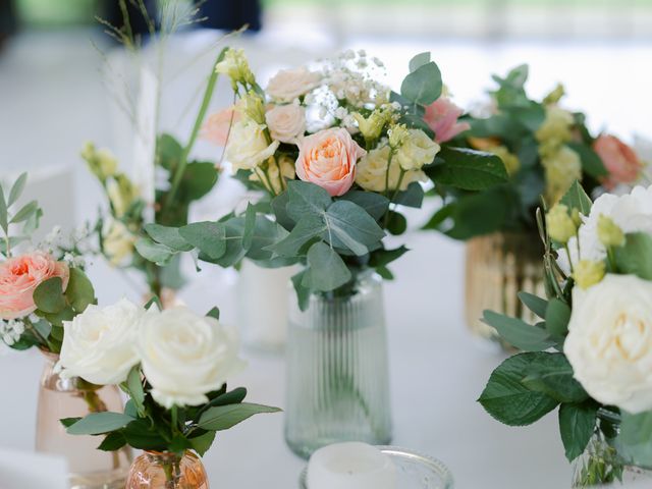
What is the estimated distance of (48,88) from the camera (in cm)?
540

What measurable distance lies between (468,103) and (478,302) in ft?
0.99

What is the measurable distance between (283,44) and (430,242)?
0.75m

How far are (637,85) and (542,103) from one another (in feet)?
14.4

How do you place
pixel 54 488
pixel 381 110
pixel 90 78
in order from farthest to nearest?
pixel 90 78, pixel 381 110, pixel 54 488

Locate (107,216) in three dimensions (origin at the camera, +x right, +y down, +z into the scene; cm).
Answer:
(-34, -4, 144)

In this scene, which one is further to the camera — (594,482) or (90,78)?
(90,78)

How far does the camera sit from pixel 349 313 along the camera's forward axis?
0.99 meters

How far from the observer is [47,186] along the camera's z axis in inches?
52.1

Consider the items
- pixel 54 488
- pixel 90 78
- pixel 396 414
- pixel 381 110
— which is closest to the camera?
pixel 54 488

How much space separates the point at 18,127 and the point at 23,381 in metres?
3.27

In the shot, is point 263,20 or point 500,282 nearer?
point 500,282

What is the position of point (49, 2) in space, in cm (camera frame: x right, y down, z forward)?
(-210, -183, 693)

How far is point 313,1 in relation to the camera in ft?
22.5

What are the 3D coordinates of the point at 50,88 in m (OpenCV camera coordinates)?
(-1.63, -0.92, 5.40)

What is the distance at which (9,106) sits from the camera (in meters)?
4.83

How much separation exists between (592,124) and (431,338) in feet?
9.73

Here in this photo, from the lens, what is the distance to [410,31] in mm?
6723

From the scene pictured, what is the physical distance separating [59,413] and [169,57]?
1.55 m

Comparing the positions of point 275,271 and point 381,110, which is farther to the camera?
point 275,271

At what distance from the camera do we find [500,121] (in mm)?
1220

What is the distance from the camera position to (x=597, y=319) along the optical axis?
0.63m

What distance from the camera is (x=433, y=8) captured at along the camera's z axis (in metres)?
6.75
